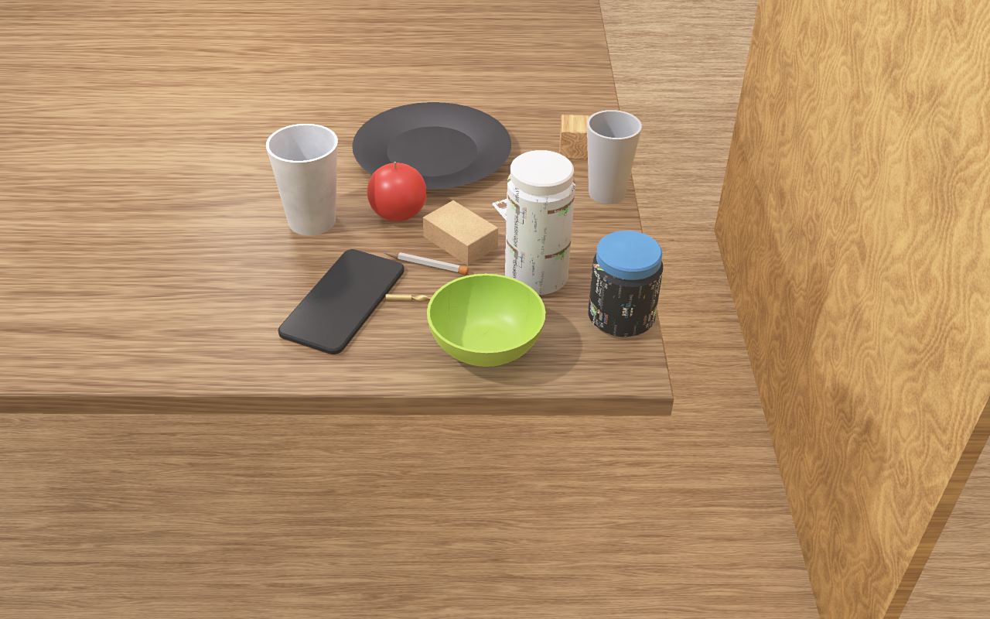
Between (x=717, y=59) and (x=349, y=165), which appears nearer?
(x=349, y=165)

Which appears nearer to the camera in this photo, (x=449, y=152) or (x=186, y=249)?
(x=186, y=249)

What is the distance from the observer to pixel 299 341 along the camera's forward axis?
3.616 ft

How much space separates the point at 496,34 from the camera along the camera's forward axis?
1639 millimetres

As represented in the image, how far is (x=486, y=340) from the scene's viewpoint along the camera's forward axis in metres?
1.109

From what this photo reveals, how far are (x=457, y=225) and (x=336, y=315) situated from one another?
0.187 m

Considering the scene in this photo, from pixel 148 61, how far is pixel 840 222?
1044 millimetres

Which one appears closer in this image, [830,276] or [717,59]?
[830,276]

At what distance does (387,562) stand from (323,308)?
24.61 inches

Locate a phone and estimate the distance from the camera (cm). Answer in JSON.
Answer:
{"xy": [341, 302], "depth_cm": 114.6}

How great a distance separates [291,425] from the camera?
183.1 centimetres

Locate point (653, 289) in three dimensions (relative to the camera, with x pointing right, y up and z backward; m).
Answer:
(0.165, 0.021, -1.083)

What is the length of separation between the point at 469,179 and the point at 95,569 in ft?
2.828

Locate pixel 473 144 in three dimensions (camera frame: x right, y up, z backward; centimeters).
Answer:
(-2.9, 22.1, -139.5)

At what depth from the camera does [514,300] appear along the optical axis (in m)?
1.126

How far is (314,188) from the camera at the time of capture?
1196 mm

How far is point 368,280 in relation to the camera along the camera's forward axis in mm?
1174

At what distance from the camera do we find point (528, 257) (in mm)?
1130

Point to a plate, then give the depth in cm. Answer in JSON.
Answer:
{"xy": [434, 142], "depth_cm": 139.6}
